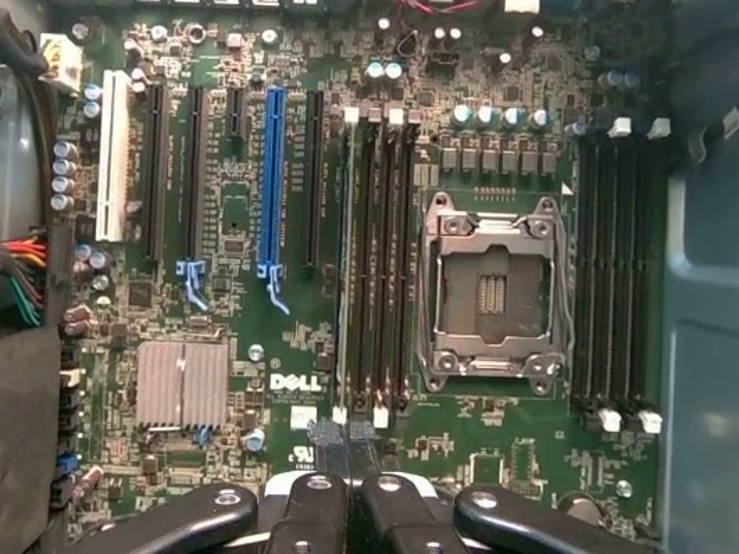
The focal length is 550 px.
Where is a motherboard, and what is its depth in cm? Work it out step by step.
Position in the image: (381, 217)
Endpoints: (76, 266), (660, 272)
Size in pixels = √((660 − 76)² + (272 − 266)²) = 584 px
True size ≈ 30.4 cm
Depth = focal length × true size ÷ size in pixels = 550 × 30.4 ÷ 584 = 28.6 cm
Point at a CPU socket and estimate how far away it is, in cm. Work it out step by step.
Position in the image: (492, 277)
Endpoints: (492, 377), (496, 214)
Size in pixels = √((496 − 492)² + (377 − 214)²) = 163 px
True size ≈ 8.4 cm
Depth = focal length × true size ÷ size in pixels = 550 × 8.4 ÷ 163 = 28.3 cm
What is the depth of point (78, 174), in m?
0.29
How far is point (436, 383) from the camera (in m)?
0.29
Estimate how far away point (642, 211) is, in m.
0.28
